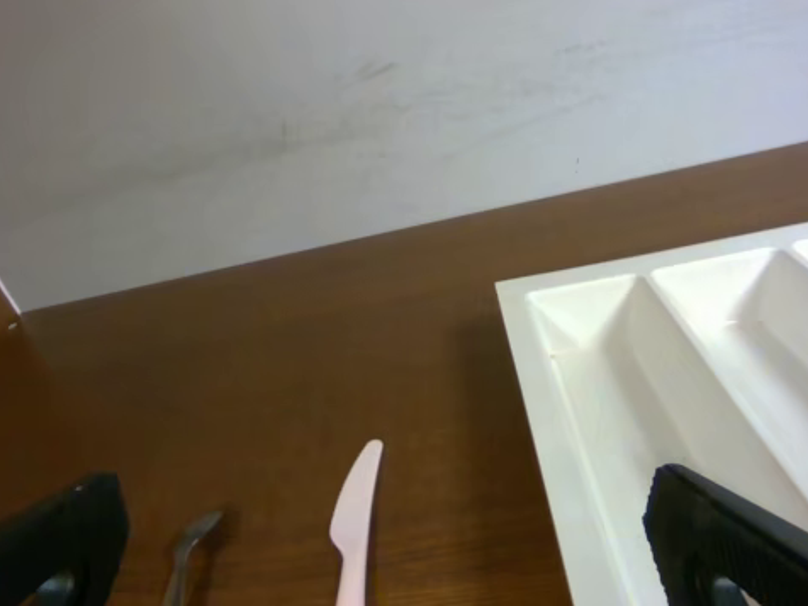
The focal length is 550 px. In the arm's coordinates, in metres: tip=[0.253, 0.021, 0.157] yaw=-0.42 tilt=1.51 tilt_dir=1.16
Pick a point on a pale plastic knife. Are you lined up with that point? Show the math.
Pale plastic knife: pixel (348, 530)
Where the gripper would land if it went straight down: below the image
Gap right in the image ≈ -0.061 m
Gap up in the image ≈ 0.125 m
Image right, in the arm's axes = (cos(yaw), sin(yaw)) = (cos(-0.42), sin(-0.42)) = (0.913, -0.408)
Image up, in the arm's axes = (-sin(yaw), cos(yaw)) = (0.408, 0.913)
Move = gap right × image right + gap up × image up = -0.061 × (0.913, -0.408) + 0.125 × (0.408, 0.913) = (-0.005, 0.139) m
Goal = tip + move = (0.253, 0.021) + (-0.005, 0.139) = (0.248, 0.160) m
Distance to move = √((-0.005)² + 0.139²) = 0.139 m
Lined up (within 0.02 m)? 0.139 ≥ 0.02, so no
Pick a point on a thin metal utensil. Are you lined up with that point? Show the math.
Thin metal utensil: pixel (197, 528)
Where the gripper would land if it went straight down: below the image
Gap right in the image ≈ -0.149 m
Gap up in the image ≈ 0.138 m
Image right, in the arm's axes = (cos(yaw), sin(yaw)) = (cos(-0.42), sin(-0.42)) = (0.913, -0.408)
Image up, in the arm's axes = (-sin(yaw), cos(yaw)) = (0.408, 0.913)
Move = gap right × image right + gap up × image up = -0.149 × (0.913, -0.408) + 0.138 × (0.408, 0.913) = (-0.080, 0.187) m
Goal = tip + move = (0.253, 0.021) + (-0.080, 0.187) = (0.173, 0.208) m
Distance to move = √((-0.080)² + 0.187²) = 0.203 m
Lined up (within 0.02 m)? 0.203 ≥ 0.02, so no
